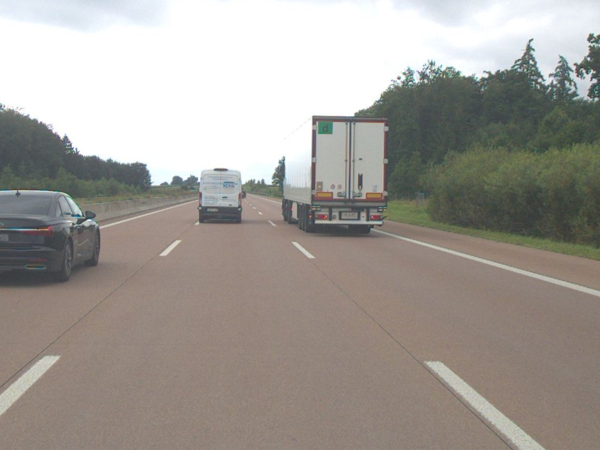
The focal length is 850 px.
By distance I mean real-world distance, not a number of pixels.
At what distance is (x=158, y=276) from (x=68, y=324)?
17.8 ft

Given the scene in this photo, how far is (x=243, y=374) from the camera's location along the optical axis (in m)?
7.13

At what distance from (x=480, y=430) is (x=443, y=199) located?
4286 cm

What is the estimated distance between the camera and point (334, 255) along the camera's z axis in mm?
20451

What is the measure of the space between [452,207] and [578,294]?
113 feet

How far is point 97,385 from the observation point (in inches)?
259

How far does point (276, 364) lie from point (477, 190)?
37.0 meters

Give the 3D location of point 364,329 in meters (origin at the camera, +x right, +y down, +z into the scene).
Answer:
(0.72, 1.11, 9.59)

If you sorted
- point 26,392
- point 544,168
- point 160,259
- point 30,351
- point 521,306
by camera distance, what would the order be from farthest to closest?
1. point 544,168
2. point 160,259
3. point 521,306
4. point 30,351
5. point 26,392

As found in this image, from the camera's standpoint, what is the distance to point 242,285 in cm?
1376

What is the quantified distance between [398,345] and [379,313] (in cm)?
222

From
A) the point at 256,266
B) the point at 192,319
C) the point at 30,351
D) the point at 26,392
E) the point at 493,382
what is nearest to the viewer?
the point at 26,392

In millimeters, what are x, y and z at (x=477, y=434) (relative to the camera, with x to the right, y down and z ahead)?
(1101, 1244, 5416)

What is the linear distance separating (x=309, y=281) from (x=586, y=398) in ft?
26.5

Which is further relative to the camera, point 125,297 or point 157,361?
point 125,297

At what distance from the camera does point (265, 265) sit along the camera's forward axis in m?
17.4

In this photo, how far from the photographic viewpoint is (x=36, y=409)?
5.88 metres

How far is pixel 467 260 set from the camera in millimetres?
19330

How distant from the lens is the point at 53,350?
8.05m

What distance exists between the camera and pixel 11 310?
10.6 meters

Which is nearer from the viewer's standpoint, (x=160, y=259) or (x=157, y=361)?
(x=157, y=361)

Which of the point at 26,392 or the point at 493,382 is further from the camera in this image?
the point at 493,382

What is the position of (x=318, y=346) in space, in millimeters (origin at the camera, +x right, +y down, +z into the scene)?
(182, 1145, 8455)
